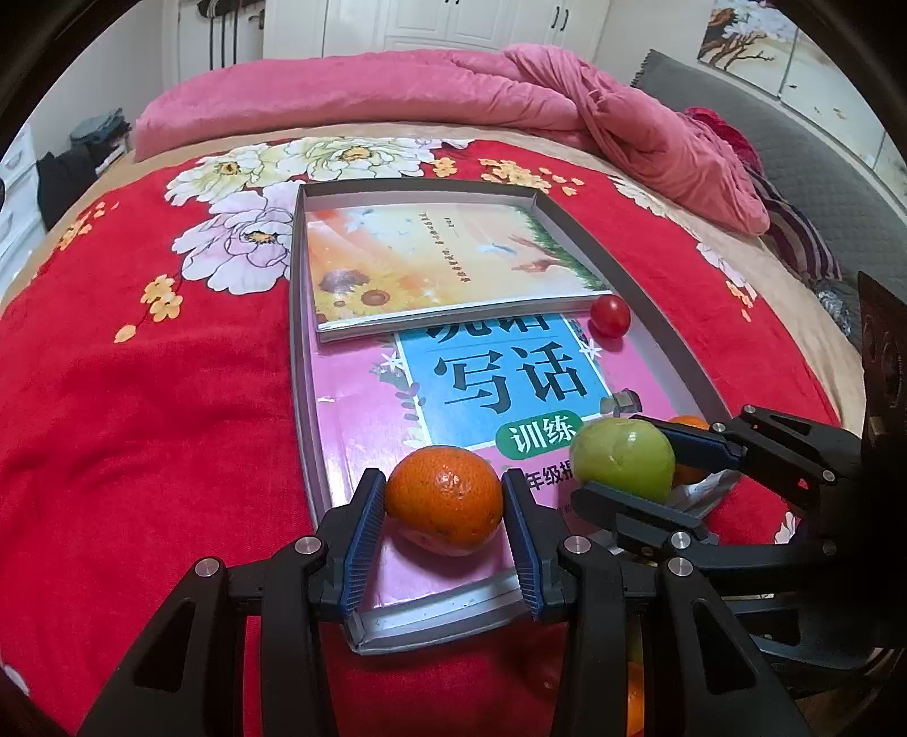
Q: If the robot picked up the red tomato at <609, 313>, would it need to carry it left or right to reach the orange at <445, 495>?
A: left
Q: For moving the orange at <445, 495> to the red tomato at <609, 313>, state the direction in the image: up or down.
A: up
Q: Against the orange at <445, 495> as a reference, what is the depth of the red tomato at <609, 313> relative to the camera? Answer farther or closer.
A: farther
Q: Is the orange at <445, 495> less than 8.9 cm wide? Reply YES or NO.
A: YES
